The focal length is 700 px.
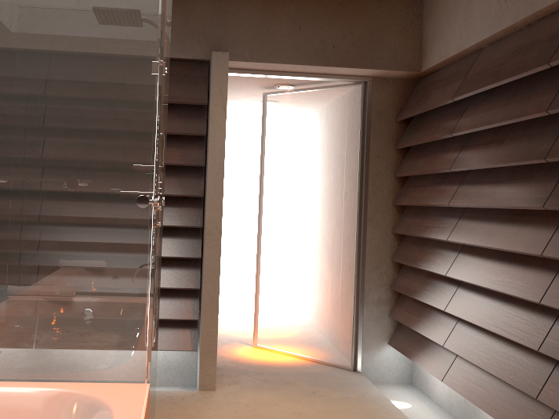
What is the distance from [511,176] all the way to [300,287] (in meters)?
2.19

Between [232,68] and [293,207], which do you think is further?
[293,207]

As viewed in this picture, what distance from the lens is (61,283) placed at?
230 cm

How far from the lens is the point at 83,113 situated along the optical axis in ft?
7.54

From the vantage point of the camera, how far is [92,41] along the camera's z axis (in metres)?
2.30

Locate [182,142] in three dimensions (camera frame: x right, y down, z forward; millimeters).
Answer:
(-605, -414, 4293)

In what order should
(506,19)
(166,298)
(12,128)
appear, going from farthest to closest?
(166,298) > (506,19) > (12,128)

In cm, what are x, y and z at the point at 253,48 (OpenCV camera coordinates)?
(-16, -101, 435)

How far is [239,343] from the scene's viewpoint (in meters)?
5.50

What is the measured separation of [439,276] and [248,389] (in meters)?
1.31

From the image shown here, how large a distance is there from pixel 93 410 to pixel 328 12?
309 centimetres

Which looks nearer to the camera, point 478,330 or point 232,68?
point 478,330

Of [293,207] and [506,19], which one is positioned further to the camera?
[293,207]

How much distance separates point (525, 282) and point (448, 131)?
1.13 meters

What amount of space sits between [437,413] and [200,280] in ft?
5.36

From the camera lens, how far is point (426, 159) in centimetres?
427

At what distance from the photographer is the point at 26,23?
7.44 ft

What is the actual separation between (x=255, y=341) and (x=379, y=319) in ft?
3.62

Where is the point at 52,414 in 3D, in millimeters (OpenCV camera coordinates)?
(-708, 642, 2159)

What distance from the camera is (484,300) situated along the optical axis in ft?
11.3

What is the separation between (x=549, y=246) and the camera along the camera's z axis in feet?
9.13

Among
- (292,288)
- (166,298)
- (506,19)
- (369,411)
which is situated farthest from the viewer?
(292,288)

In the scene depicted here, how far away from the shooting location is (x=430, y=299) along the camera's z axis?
13.2ft
